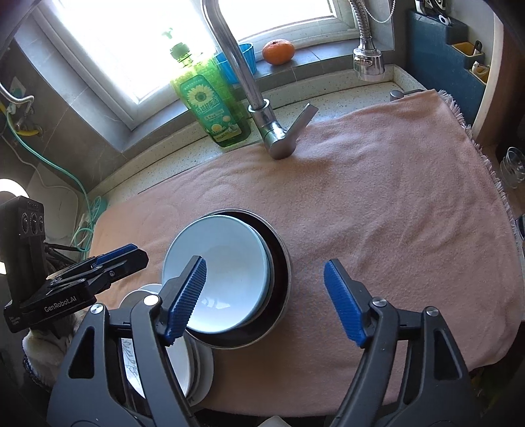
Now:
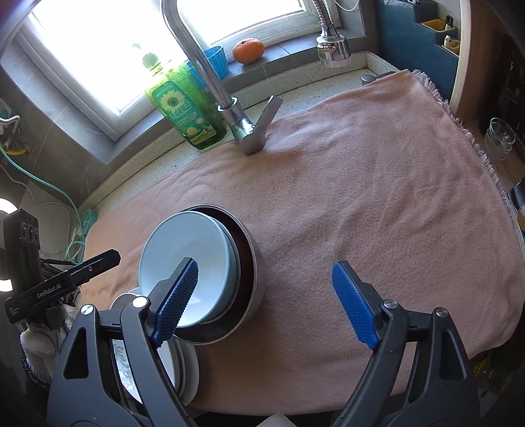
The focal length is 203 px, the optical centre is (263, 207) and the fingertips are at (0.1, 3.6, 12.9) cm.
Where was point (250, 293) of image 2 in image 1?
[283, 301]
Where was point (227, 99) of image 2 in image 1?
[260, 100]
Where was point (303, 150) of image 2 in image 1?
[333, 160]
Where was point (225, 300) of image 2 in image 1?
[257, 307]
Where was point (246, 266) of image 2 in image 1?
[280, 275]
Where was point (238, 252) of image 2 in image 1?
[272, 260]
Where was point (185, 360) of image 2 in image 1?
[201, 362]
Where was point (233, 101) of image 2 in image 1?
[265, 103]
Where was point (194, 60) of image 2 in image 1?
[230, 58]
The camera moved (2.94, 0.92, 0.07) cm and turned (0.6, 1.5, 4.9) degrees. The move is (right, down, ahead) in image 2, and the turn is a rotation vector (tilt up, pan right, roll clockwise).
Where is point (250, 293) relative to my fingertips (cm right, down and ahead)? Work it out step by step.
In image 1: (283, 301)
Lens distortion: small
Without the rotation = (283, 301) rotated by (-0.6, -1.5, -4.9) degrees = (286, 301)
Shift in x = 286 - 250 = 36 px
Pixels from centre = 286 - 263 = 23 px
Depth = (focal length × move right - pixels from centre × move ahead) / shift = (203 × 2.94 - 23 × 0.07) / 36 = (596.82 - 1.61) / 36 = 595.21 / 36 = 16.5 cm
Right of the camera ≈ -1.1 cm
Down from the camera ≈ 7.5 cm
From the fingertips = (right, down, depth) - fingertips = (-1.1, 7.5, 16.5) - (0.1, 3.6, 12.9) = (-1.2, 3.9, 3.6) cm
Is that point where the fingertips would close? no
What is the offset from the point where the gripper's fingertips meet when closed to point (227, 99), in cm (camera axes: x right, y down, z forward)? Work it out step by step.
In image 1: (260, 100)
Lens distortion: too large to triangulate
Estimated depth ≈ 27.9 cm
Right of the camera ≈ -5.5 cm
Down from the camera ≈ -16.7 cm
From the fingertips = (right, down, depth) - fingertips = (-5.5, -16.7, 27.9) - (0.1, 3.6, 12.9) = (-5.6, -20.3, 15.0) cm
Is that point where the fingertips would close? no
